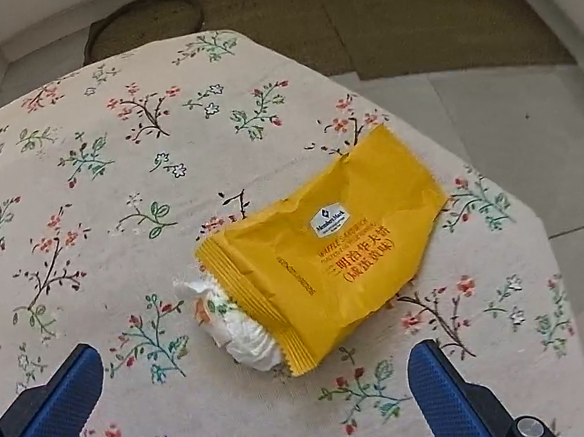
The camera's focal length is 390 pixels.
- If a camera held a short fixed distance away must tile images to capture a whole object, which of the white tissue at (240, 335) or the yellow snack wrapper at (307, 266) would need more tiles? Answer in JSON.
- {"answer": "the yellow snack wrapper"}
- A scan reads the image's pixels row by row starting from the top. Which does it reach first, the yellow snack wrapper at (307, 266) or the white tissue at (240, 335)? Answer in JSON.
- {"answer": "the yellow snack wrapper"}
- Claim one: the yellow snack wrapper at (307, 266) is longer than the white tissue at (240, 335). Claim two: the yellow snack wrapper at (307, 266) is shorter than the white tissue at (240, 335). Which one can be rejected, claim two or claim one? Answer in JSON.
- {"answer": "claim two"}
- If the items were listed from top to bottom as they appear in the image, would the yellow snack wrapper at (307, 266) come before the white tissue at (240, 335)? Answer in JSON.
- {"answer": "yes"}
